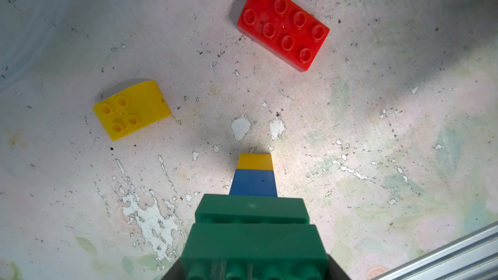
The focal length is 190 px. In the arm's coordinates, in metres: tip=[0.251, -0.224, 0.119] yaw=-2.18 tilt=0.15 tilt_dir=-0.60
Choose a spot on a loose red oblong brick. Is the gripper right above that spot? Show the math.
Loose red oblong brick: pixel (283, 24)
Where the gripper would land: (254, 167)
Error right in the picture ≈ 0.022 m
Error up in the picture ≈ 0.118 m
Picture right, in the arm's axes = (cos(yaw), sin(yaw)) = (cos(-2.18), sin(-2.18)) = (-0.572, -0.820)
Picture up, in the arm's axes = (-sin(yaw), cos(yaw)) = (0.820, -0.572)
Move = error right · picture right + error up · picture up = 0.022 · (-0.572, -0.820) + 0.118 · (0.820, -0.572) = (0.084, -0.086) m
Target = tip + move = (0.251, -0.224) + (0.084, -0.086) = (0.335, -0.310) m
Distance to move = √(0.084² + (-0.086)²) = 0.120 m
Lined up (within 0.02 m)? 0.120 ≥ 0.02, so no
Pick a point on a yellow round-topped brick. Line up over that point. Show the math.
Yellow round-topped brick: pixel (131, 109)
Where the gripper would land: (254, 167)
Error right in the picture ≈ -0.104 m
Error up in the picture ≈ 0.059 m
Picture right, in the arm's axes = (cos(yaw), sin(yaw)) = (cos(-2.18), sin(-2.18)) = (-0.572, -0.820)
Picture up, in the arm's axes = (-sin(yaw), cos(yaw)) = (0.820, -0.572)
Move = error right · picture right + error up · picture up = -0.104 · (-0.572, -0.820) + 0.059 · (0.820, -0.572) = (0.108, 0.052) m
Target = tip + move = (0.251, -0.224) + (0.108, 0.052) = (0.359, -0.172) m
Distance to move = √(0.108² + 0.052²) = 0.120 m
Lined up before moving (within 0.02 m)? 0.120 ≥ 0.02, so no
